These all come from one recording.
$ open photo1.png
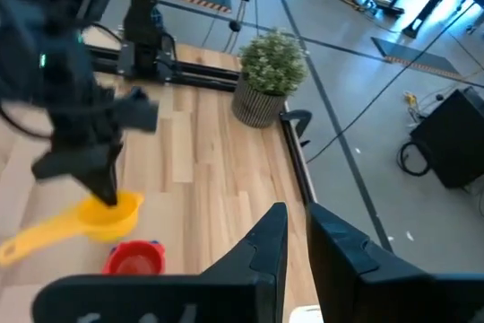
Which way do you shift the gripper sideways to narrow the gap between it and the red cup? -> left
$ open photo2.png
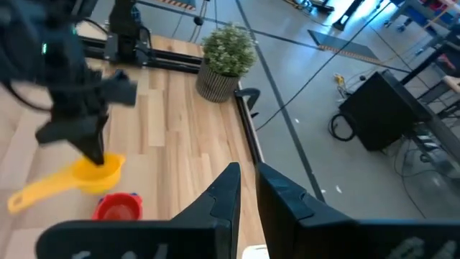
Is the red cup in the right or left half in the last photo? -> left
